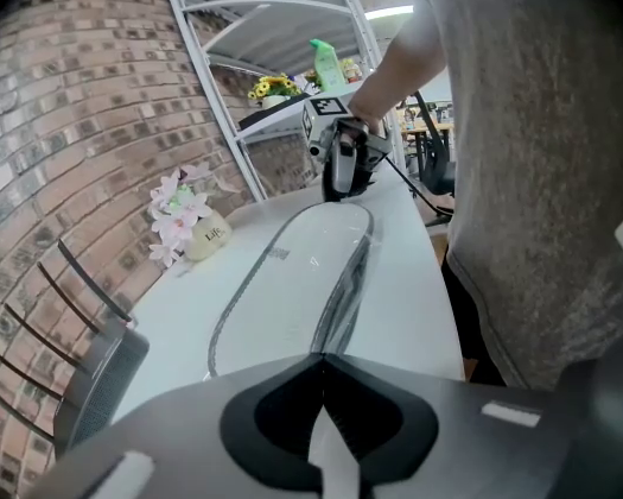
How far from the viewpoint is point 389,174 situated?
0.425 m

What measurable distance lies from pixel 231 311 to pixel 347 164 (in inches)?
10.00

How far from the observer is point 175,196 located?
289 millimetres

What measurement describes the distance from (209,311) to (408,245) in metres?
0.268

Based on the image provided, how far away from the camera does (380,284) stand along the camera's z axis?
0.159 meters

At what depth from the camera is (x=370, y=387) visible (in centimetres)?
6.2

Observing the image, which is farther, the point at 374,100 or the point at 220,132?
the point at 220,132

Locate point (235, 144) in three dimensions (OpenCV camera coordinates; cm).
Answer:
(-30.4, -42.3, 63.9)

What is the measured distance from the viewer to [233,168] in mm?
694

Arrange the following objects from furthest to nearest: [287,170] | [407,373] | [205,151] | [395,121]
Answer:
1. [287,170]
2. [205,151]
3. [395,121]
4. [407,373]

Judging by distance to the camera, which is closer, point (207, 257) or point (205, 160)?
point (207, 257)

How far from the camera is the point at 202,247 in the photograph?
1.192 feet

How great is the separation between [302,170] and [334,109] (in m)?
1.118

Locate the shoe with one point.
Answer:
[296, 273]

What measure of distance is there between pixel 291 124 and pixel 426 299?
994 mm

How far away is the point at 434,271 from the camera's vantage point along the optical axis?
0.146m

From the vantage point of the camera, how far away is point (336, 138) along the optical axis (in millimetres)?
258

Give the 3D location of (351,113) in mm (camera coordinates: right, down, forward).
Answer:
(64, -225, 253)
